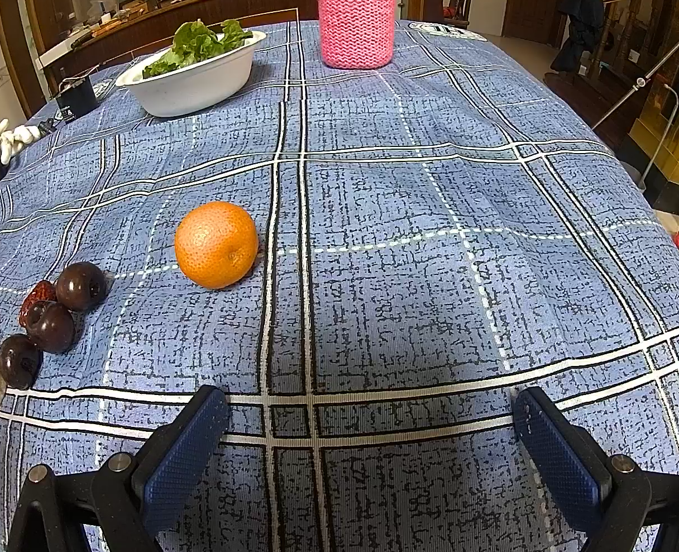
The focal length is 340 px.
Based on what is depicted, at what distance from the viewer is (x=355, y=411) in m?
0.108

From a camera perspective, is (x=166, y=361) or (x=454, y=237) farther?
(x=454, y=237)

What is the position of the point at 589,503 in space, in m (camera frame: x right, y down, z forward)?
(0.055, 0.051, 0.048)

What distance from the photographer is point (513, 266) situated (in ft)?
0.450

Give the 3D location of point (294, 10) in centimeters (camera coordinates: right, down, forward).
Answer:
(-16.5, -84.5, 84.5)

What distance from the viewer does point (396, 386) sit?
11.2 cm

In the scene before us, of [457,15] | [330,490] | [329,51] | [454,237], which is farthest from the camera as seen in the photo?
[457,15]

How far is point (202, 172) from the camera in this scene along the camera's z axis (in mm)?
202

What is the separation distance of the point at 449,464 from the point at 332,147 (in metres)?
0.186

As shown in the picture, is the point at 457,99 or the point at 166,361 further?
the point at 457,99

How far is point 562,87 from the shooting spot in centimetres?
199.3

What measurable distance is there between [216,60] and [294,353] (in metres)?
0.239

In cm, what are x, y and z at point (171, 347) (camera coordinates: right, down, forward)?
(-6.9, 2.8, 12.6)

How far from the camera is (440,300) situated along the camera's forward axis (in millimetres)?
131

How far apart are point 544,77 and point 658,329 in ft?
10.519

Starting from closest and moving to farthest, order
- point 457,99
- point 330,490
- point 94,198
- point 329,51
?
point 330,490 < point 94,198 < point 457,99 < point 329,51

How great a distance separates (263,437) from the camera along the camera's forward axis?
10.4cm

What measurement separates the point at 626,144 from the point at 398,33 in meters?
1.880

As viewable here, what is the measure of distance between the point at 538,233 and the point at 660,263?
0.263ft

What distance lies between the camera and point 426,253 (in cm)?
14.6

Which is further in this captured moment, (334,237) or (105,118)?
(105,118)

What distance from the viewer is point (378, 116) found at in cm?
23.0

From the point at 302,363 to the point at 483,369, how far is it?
0.214ft
